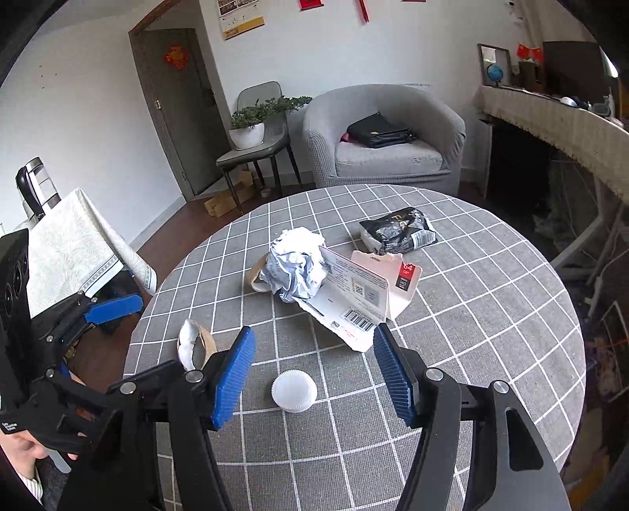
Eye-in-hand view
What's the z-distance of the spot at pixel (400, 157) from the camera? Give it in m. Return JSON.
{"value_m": 0.894}
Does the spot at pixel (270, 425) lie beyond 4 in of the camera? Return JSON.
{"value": true}
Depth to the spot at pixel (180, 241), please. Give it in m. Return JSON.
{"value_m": 1.553}
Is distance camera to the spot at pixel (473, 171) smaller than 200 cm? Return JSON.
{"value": true}
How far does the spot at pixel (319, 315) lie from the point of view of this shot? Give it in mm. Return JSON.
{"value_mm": 197}
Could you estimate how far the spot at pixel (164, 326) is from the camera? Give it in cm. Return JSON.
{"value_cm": 22.7}
